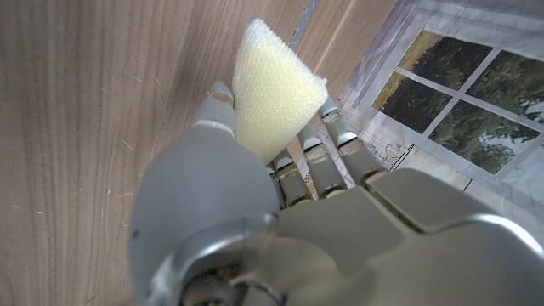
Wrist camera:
(1) is the spot at pixel (484,65) closer than 90 cm to the camera
Solution: Yes
(2) Say the depth of the spot at pixel (144,93). Measure in centimetres.
Solution: Estimated at 18.5 cm.
(3) How far from the camera would you say the spot at pixel (84,264) is? Measure in centimetres.
Solution: Around 25.9 cm.
(4) What's farther from the viewpoint: the spot at pixel (121,239) or the spot at pixel (484,168)?
Solution: I'd go with the spot at pixel (484,168).
(5) Can you tell me which is farther away, the spot at pixel (402,113) or the spot at pixel (93,17)?
Solution: The spot at pixel (402,113).
(6) How far is the spot at pixel (484,168) located from the spot at pixel (144,93)? Measure in centimetres.
Solution: Straight line: 53.6 cm.
